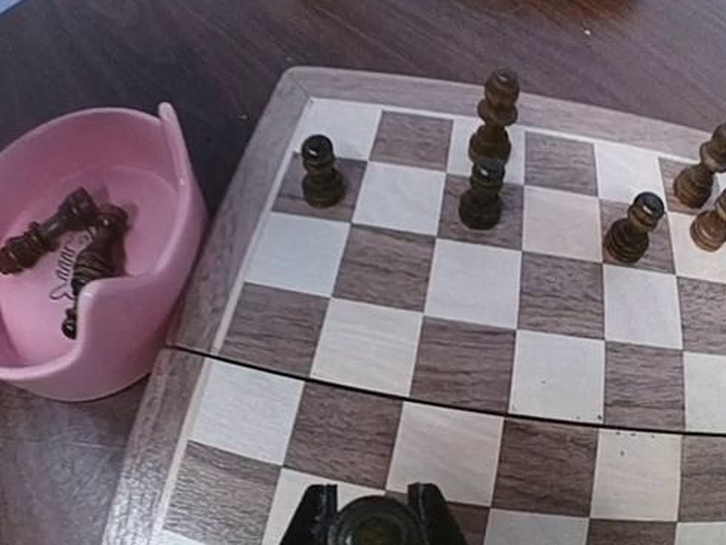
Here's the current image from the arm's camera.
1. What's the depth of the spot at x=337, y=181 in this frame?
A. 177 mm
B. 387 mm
A
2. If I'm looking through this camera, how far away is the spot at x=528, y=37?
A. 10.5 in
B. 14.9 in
A
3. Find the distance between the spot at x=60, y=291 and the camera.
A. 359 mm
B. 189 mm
B
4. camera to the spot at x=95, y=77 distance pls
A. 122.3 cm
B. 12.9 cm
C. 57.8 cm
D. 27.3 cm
D
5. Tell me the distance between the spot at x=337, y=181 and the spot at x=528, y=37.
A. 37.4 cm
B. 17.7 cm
B
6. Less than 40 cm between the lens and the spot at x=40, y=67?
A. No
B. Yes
B
